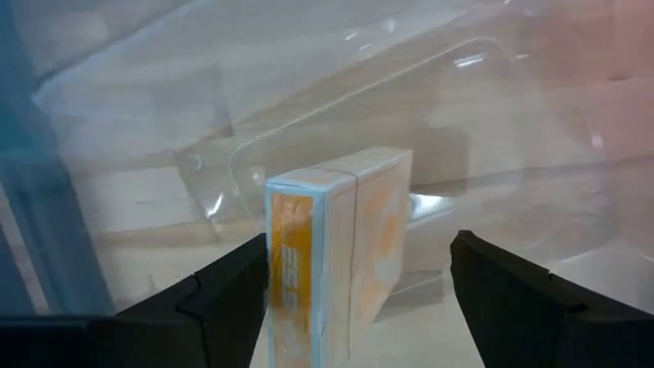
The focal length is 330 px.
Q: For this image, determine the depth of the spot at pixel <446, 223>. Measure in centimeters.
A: around 17.7 cm
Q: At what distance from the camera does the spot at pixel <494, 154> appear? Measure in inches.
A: around 6.6 in
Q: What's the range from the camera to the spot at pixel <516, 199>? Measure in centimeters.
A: around 17.1 cm
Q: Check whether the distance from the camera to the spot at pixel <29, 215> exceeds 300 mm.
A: no
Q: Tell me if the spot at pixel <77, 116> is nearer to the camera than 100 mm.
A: no
